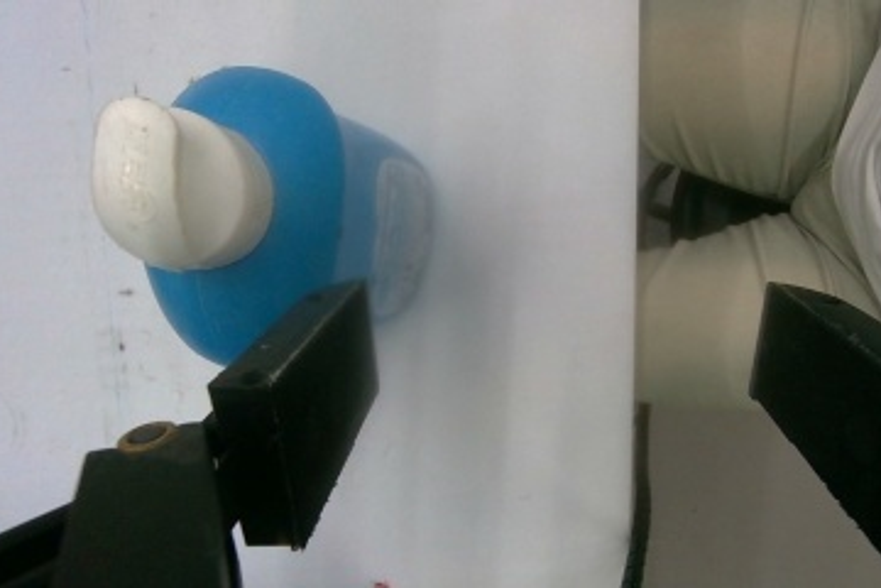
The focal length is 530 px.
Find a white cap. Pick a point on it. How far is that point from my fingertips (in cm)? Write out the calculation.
Where the fingertips would meet: pixel (557, 329), depth ~ 11.4 cm
White cap: pixel (182, 177), depth ~ 10.1 cm
Forward = object depth - fingertip depth = 10.1 - 11.4 = -1.3 cm
Right of the fingertips ~ -7.3 cm
Down from the fingertips ~ -3.0 cm
Distance = sqrt(forward**2 + right**2 + down**2) = sqrt((-1.3)**2 + (-7.3)**2 + (-3.0)**2) = 8.0 cm
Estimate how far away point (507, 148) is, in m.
0.290
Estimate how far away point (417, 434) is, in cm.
30.5
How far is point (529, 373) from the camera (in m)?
0.302
